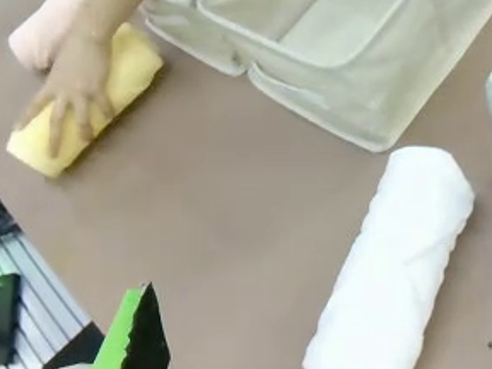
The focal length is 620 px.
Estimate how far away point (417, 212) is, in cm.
50.4
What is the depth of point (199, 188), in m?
0.689
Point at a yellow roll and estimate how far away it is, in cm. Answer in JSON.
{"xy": [137, 58], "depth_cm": 75.7}
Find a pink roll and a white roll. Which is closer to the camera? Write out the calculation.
Pink roll: pixel (35, 41), depth ~ 85.5 cm
White roll: pixel (364, 347), depth ~ 46.3 cm
Compare the depths: 46.3 < 85.5
Closer to the camera: white roll
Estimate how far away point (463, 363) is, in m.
0.499
